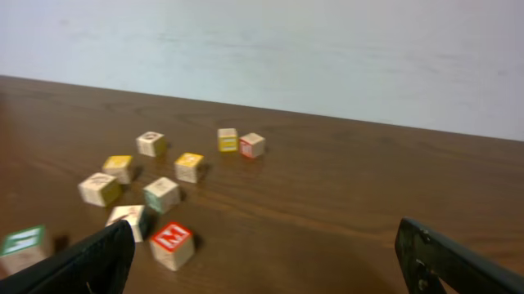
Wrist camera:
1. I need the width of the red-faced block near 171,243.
around 5 centimetres
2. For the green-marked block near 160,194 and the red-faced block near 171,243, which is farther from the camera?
the green-marked block
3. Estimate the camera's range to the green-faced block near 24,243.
around 25 centimetres
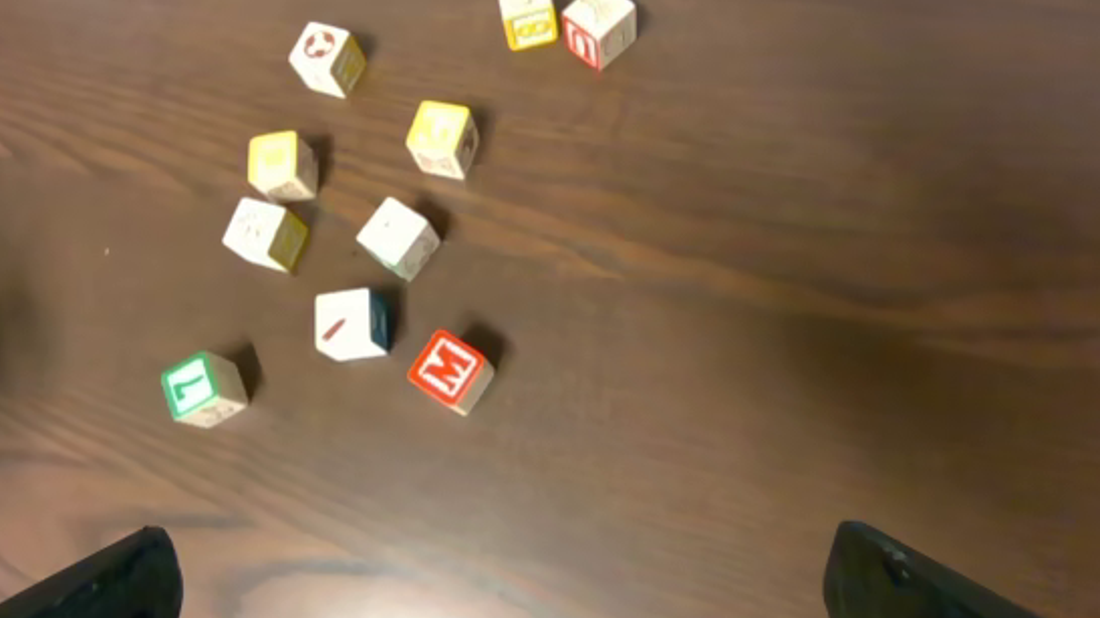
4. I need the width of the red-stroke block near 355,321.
around 4 centimetres
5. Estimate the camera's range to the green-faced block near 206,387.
around 35 centimetres
